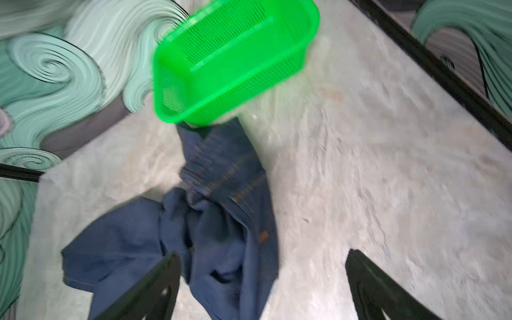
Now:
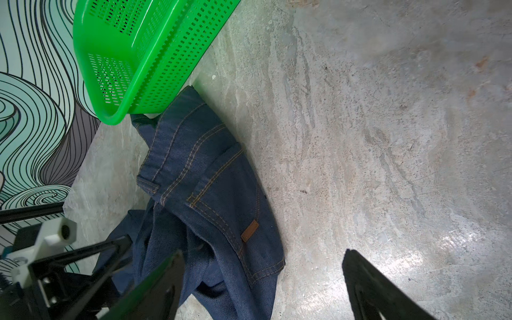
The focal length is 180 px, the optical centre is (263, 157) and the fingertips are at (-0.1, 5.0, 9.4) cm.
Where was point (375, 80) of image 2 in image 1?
[369, 158]
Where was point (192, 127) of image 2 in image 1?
[237, 146]
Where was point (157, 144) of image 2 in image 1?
[204, 149]
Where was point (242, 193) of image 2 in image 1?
[262, 206]
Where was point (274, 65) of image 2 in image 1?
[303, 125]
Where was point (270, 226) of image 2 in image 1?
[274, 240]
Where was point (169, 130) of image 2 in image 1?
[218, 142]
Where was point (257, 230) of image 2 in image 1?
[267, 239]
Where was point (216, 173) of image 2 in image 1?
[253, 183]
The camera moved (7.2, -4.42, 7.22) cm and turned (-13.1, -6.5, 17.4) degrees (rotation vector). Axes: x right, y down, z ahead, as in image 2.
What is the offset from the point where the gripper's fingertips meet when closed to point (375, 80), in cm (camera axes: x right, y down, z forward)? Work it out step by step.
In image 1: (369, 158)
Lens distortion: small
Without the rotation = (369, 158) rotated by (13.1, 6.5, -17.4) degrees = (393, 75)
Disparity in x = 393 - 375 = 18 px
Pixels from centre = 393 - 263 = 130 px
Depth = (focal length × move right - pixels from centre × move ahead) / disparity = (180 × 7.2 - 130 × 7.22) / 18 = (1296 - 938.6) / 18 = 357.4 / 18 = 19.9 cm
Right of the camera ≈ 12.4 cm
Down from the camera ≈ -7.9 cm
From the fingertips = (right, down, depth) - fingertips = (12.4, -7.9, 19.9) - (-0.1, 5.0, 9.4) = (12.5, -12.9, 10.5) cm
Between the fingers? no
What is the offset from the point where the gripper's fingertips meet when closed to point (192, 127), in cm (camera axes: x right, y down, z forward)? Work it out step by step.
In image 1: (237, 146)
Lens distortion: small
Without the rotation = (237, 146) rotated by (13.1, 6.5, -17.4) degrees = (248, 110)
Disparity in x = 248 - 192 = 56 px
Pixels from centre = 248 - 263 = -15 px
Depth = (focal length × move right - pixels from centre × move ahead) / disparity = (180 × 7.2 - (-15) × 7.22) / 56 = (1296 - (-108.3)) / 56 = 1404.3 / 56 = 25.1 cm
Right of the camera ≈ -9.9 cm
Down from the camera ≈ -4.0 cm
From the fingertips = (right, down, depth) - fingertips = (-9.9, -4.0, 25.1) - (-0.1, 5.0, 9.4) = (-9.8, -9.0, 15.7) cm
Between the fingers? no
